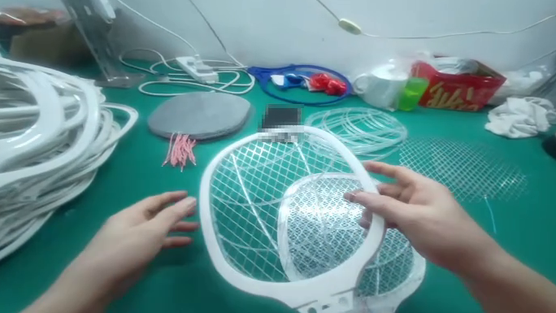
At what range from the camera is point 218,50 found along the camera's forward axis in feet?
2.374

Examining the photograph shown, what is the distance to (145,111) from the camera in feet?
1.745

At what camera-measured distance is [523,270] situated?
0.153 meters

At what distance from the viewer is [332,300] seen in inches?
7.77

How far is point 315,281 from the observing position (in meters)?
0.209

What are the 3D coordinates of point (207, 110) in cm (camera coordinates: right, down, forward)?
(-13.8, -12.3, 53.3)

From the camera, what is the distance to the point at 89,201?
0.367 metres

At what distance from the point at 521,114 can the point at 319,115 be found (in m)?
0.516

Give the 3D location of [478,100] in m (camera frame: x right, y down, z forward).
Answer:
(0.543, -0.201, 0.611)

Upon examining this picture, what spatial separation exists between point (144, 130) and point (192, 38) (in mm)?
432

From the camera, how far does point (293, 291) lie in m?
0.210

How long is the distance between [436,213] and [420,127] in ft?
1.397

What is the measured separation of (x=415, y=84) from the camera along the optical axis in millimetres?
567

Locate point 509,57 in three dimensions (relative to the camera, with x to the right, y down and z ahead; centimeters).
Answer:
(59.5, -33.9, 56.1)

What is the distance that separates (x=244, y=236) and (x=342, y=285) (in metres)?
0.105

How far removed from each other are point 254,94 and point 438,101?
1.568 feet

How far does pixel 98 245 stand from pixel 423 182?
259 mm

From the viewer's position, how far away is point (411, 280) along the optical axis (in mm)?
274
